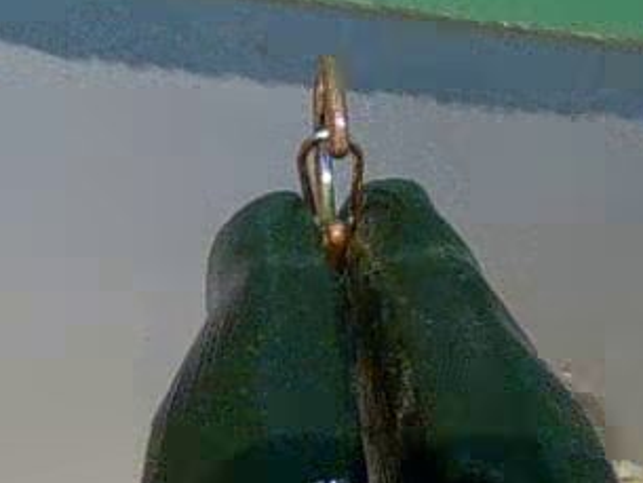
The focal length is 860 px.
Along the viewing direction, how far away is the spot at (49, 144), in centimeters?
27.7 cm

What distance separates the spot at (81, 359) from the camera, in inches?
15.0 in

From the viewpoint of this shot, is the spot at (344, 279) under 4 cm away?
nope

